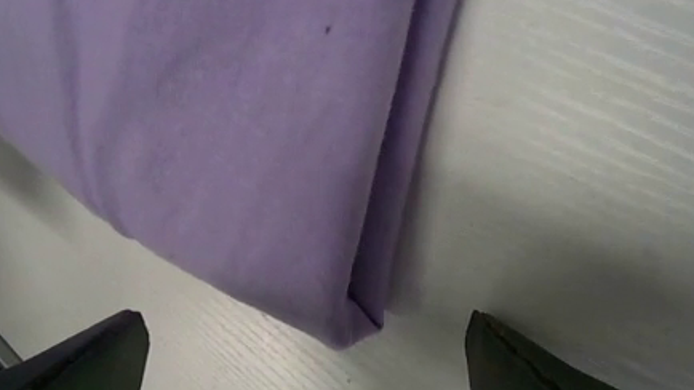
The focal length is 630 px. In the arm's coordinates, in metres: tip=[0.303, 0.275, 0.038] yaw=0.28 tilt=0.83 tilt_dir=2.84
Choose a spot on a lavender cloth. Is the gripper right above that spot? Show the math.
Lavender cloth: at (207, 42)
Spot straight below the gripper: (338, 307)
Error right in the image ≈ -0.046 m
Error up in the image ≈ 0.059 m
Image right, in the arm's axes = (cos(yaw), sin(yaw)) = (cos(0.28), sin(0.28)) = (0.961, 0.276)
Image up, in the arm's axes = (-sin(yaw), cos(yaw)) = (-0.276, 0.961)
Move = error right × image right + error up × image up = -0.046 × (0.961, 0.276) + 0.059 × (-0.276, 0.961) = (-0.060, 0.044) m
Target = tip + move = (0.303, 0.275) + (-0.060, 0.044) = (0.243, 0.319) m
Distance to move = √((-0.060)² + 0.044²) = 0.074 m
Lined up (within 0.02 m)? 0.074 ≥ 0.02, so no
